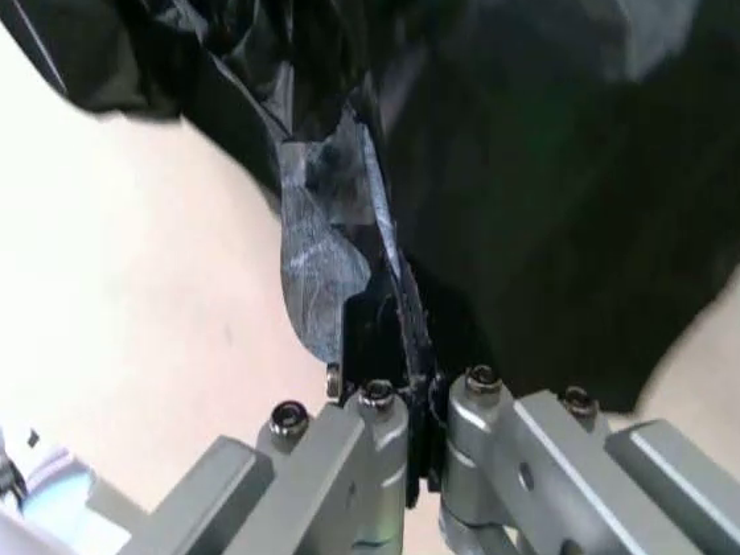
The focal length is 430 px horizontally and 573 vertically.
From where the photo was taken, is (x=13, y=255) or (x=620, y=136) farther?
(x=13, y=255)

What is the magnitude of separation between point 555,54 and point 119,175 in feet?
1.030

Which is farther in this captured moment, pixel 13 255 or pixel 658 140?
pixel 13 255

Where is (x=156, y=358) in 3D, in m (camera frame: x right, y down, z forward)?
(-0.212, 0.060, 0.419)

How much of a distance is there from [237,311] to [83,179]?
0.147 m

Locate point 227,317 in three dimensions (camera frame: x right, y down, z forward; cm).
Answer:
(-12.7, 2.7, 38.1)

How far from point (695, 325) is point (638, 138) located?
133 mm

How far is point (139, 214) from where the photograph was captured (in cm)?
34.7

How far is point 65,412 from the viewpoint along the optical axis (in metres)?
0.486

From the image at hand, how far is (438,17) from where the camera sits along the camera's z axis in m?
0.218

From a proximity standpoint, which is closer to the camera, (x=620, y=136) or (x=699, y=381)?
(x=620, y=136)

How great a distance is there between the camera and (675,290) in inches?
12.04

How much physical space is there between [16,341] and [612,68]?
0.563m

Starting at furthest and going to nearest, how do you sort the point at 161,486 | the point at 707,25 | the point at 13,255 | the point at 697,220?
the point at 161,486
the point at 13,255
the point at 697,220
the point at 707,25

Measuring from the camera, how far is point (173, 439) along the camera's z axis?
0.471 metres

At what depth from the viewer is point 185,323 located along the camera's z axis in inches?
15.44

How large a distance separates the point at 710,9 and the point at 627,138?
5.5cm

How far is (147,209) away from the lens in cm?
34.4

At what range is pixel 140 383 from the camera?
0.439m

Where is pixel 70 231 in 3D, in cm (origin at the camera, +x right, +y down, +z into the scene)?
(-26.3, -3.0, 36.6)

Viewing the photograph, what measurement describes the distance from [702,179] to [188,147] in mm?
341

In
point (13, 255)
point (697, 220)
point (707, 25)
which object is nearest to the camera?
point (707, 25)

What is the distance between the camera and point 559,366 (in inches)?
12.58
